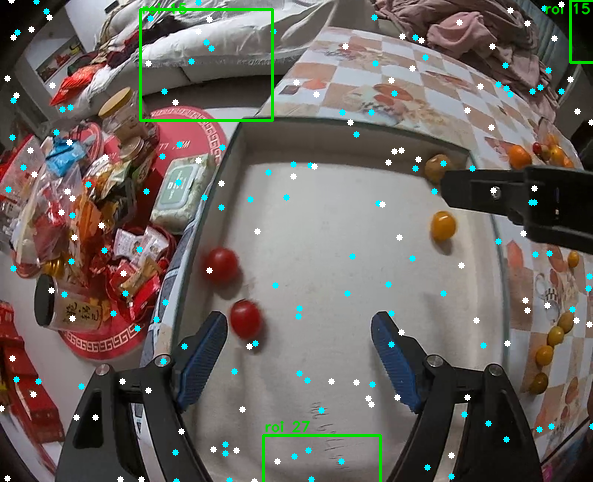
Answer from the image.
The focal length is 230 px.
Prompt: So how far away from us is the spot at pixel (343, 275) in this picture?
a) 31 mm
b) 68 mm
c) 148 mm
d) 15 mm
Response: c) 148 mm

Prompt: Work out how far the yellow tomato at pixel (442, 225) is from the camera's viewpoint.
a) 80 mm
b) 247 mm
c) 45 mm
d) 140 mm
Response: d) 140 mm

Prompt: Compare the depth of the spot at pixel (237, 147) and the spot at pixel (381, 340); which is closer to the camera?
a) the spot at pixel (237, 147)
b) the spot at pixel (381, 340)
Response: b) the spot at pixel (381, 340)

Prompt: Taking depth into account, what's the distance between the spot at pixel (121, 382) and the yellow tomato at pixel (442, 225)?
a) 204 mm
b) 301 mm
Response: a) 204 mm

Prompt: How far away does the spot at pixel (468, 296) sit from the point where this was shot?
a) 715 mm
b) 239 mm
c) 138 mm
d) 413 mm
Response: c) 138 mm

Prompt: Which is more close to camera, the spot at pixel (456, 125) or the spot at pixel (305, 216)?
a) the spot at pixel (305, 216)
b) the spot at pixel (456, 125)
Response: a) the spot at pixel (305, 216)

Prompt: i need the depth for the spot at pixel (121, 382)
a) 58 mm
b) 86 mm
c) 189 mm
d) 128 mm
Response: a) 58 mm

